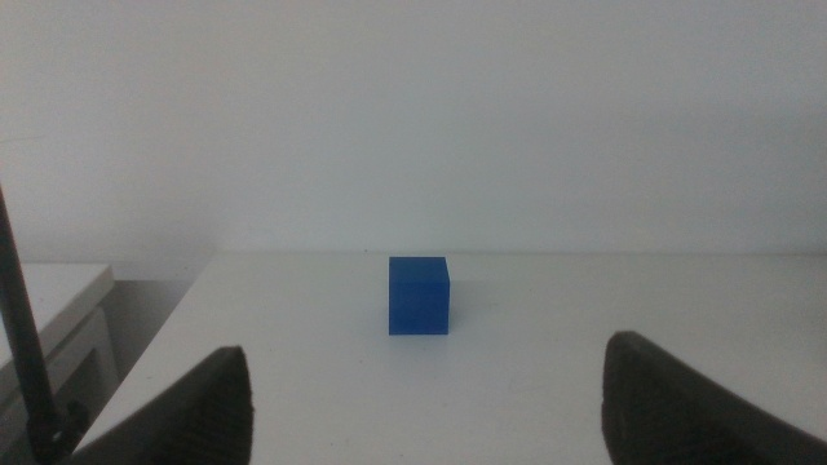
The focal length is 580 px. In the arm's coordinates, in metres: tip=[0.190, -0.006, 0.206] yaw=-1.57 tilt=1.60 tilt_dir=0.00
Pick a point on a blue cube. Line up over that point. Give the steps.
Blue cube: pixel (420, 282)
Going straight down, the gripper lands: below the picture
Offset right in the picture: about 0.002 m
Offset up in the picture: about 0.330 m
Picture right, in the arm's axes = (cos(yaw), sin(yaw)) = (cos(-1.57), sin(-1.57)) = (0.001, -1.000)
Picture up, in the arm's axes = (-sin(yaw), cos(yaw)) = (1.000, 0.001)
Move = offset right * picture right + offset up * picture up = 0.002 * (0.001, -1.000) + 0.330 * (1.000, 0.001) = (0.330, -0.002) m
Target = tip + move = (0.190, -0.006) + (0.330, -0.002) = (0.520, -0.008) m
Length of the move = sqrt(0.330^2 + (-0.002)^2) = 0.330 m
Lined up before the move (within 0.02 m)? 0.330 >= 0.02, so no
